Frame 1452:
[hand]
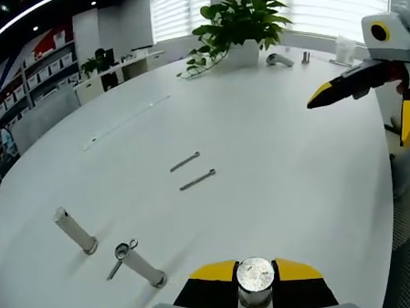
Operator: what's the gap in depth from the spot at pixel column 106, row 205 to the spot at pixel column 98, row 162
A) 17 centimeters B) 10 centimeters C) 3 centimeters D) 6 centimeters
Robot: B
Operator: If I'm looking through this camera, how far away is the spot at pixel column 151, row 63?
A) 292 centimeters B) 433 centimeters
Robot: A
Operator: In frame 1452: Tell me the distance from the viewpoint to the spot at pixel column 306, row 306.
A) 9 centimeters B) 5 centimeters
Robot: B
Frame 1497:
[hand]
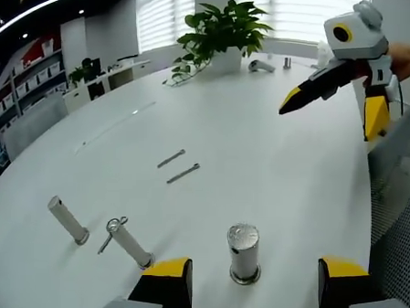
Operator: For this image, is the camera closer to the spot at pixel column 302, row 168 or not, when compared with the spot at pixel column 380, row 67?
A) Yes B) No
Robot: B
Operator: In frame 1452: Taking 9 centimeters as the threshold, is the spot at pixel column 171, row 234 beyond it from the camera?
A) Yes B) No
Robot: A
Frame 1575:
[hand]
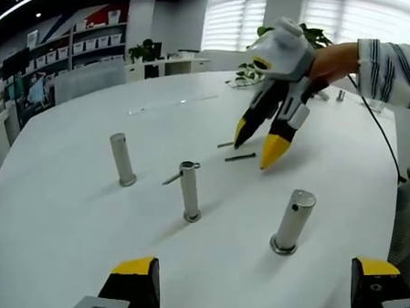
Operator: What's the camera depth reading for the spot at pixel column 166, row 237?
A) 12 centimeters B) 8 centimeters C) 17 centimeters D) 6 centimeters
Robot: C
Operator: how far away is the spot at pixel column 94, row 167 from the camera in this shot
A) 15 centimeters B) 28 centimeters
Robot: B
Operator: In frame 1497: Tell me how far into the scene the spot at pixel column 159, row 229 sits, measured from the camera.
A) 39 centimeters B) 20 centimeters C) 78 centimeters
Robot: B
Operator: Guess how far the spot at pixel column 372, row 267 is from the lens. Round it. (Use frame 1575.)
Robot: 6 centimeters
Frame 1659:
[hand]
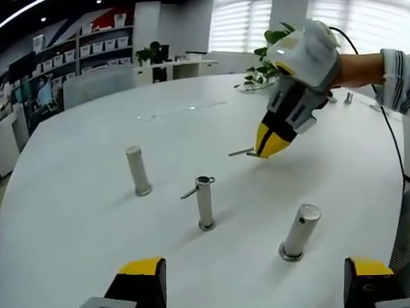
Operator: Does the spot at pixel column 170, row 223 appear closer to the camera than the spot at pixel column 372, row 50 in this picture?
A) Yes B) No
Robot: A
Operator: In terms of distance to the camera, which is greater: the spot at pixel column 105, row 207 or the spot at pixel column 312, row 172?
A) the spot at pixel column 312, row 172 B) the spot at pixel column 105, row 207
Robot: A
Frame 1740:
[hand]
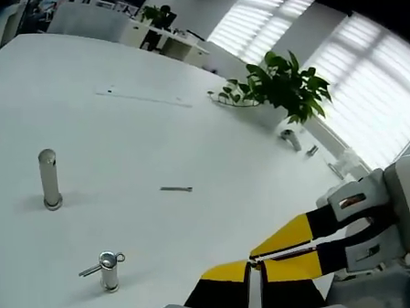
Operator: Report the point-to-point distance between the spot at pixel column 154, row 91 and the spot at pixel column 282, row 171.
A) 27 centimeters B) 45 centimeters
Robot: B
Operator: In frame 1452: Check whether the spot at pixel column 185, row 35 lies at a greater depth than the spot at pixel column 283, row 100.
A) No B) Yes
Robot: B
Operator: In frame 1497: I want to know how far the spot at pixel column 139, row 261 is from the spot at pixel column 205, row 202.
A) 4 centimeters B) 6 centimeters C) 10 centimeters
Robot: C
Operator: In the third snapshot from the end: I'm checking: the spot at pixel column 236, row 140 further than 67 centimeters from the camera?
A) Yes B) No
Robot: B
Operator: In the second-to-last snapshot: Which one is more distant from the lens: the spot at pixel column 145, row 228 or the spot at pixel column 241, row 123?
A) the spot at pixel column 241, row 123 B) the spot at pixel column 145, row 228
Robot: A
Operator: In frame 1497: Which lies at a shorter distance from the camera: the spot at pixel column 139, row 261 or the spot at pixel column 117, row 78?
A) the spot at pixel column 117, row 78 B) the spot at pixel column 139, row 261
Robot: B
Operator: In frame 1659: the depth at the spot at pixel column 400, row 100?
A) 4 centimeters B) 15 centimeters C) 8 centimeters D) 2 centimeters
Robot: B
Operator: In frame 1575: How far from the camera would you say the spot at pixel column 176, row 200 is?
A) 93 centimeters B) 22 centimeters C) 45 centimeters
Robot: B
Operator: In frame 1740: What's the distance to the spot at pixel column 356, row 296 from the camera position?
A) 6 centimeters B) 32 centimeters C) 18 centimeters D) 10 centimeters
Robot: C
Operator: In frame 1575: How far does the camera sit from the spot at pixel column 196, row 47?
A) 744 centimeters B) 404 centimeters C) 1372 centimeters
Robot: B
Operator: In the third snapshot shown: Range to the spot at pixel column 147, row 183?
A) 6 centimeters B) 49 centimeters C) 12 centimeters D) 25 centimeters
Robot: D
